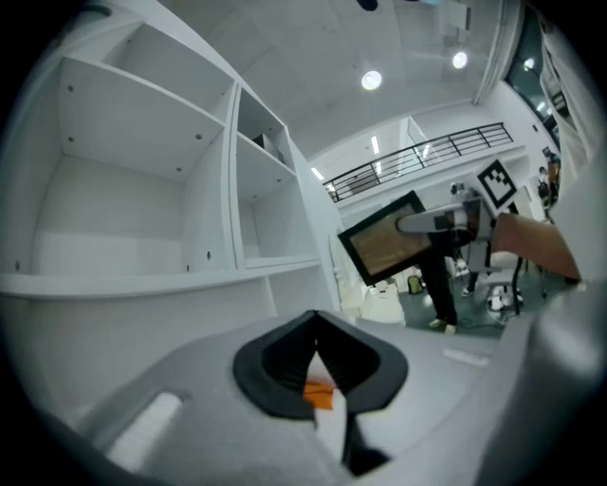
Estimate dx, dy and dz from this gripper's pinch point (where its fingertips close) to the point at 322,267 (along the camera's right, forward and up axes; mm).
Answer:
(37, 344, -35)

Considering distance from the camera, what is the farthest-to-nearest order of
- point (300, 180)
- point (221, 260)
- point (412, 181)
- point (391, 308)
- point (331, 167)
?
point (331, 167)
point (412, 181)
point (391, 308)
point (300, 180)
point (221, 260)

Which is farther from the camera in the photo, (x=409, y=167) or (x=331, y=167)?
(x=331, y=167)

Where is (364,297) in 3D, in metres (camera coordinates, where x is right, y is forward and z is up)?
(0.577, 1.371, -0.600)

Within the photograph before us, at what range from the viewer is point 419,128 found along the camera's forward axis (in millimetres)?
3197

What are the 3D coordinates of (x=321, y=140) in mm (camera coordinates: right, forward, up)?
(394, 3840, 3017)

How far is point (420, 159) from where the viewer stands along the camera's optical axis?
316.2 centimetres

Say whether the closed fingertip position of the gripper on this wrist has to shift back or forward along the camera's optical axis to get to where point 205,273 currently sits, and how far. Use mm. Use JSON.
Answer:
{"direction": "forward", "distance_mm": 47}

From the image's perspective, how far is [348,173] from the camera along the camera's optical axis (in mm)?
4006

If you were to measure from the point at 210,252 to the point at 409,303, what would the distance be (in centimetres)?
382.4

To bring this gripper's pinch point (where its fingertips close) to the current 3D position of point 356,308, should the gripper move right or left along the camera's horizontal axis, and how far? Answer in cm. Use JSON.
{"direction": "right", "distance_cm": 39.3}

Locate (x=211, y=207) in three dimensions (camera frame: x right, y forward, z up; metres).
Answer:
(-0.175, 0.227, 0.059)

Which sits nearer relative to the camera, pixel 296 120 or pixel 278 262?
pixel 278 262

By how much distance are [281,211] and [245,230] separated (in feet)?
0.533

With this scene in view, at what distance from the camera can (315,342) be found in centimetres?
9.6

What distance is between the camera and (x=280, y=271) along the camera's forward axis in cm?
28.0

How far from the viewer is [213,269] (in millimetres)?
213

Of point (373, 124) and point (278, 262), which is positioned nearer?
point (278, 262)

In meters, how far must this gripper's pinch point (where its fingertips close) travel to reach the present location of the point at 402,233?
0.192

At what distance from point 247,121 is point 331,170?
4828 millimetres

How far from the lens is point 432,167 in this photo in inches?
106.29

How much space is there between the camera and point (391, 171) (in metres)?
3.617

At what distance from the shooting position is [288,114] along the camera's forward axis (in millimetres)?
3214

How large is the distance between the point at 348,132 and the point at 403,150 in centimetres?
171.5

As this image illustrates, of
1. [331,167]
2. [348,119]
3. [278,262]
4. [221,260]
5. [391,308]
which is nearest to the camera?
[221,260]

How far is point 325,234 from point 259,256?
2.980 ft

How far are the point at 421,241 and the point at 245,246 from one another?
52.9 cm
